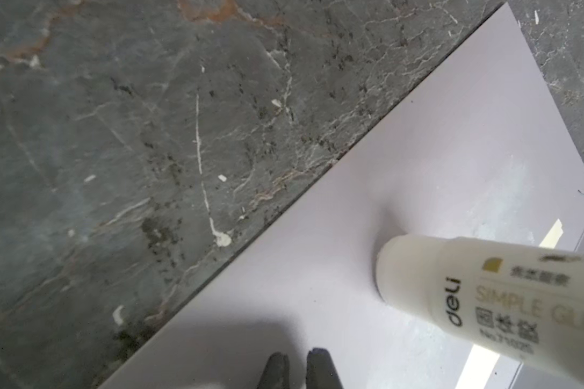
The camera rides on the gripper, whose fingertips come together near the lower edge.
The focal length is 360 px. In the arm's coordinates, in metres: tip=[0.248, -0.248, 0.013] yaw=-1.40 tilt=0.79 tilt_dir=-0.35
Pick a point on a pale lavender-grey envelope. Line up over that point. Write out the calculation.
Pale lavender-grey envelope: at (339, 291)
Where the gripper would land: (286, 373)
Offset right in the image ≈ 0.018 m
Offset up in the image ≈ 0.019 m
Image right, in the arm's axes = (cos(yaw), sin(yaw)) = (cos(-1.40), sin(-1.40)) = (0.170, -0.985)
Image up, in the arm's axes = (-sin(yaw), cos(yaw)) = (0.985, 0.170)
Move = offset right × image right + offset up × image up = 0.018 × (0.170, -0.985) + 0.019 × (0.985, 0.170) = (0.022, -0.014) m
Goal = tip + move = (0.248, -0.248) + (0.022, -0.014) = (0.270, -0.262) m
Length of the move = √(0.022² + (-0.014)²) = 0.026 m
Already lined up (within 0.02 m)? 0.026 ≥ 0.02, so no
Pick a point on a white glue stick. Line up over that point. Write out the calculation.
White glue stick: at (563, 307)
Where the gripper would land: (286, 373)
Offset right in the image ≈ 0.035 m
Offset up in the image ≈ 0.020 m
Image right, in the arm's axes = (cos(yaw), sin(yaw)) = (cos(-1.40), sin(-1.40)) = (0.170, -0.985)
Image up, in the arm's axes = (-sin(yaw), cos(yaw)) = (0.985, 0.170)
Move = offset right × image right + offset up × image up = 0.035 × (0.170, -0.985) + 0.020 × (0.985, 0.170) = (0.026, -0.031) m
Goal = tip + move = (0.248, -0.248) + (0.026, -0.031) = (0.274, -0.279) m
Length of the move = √(0.026² + (-0.031)²) = 0.040 m
Already lined up (within 0.02 m)? 0.040 ≥ 0.02, so no
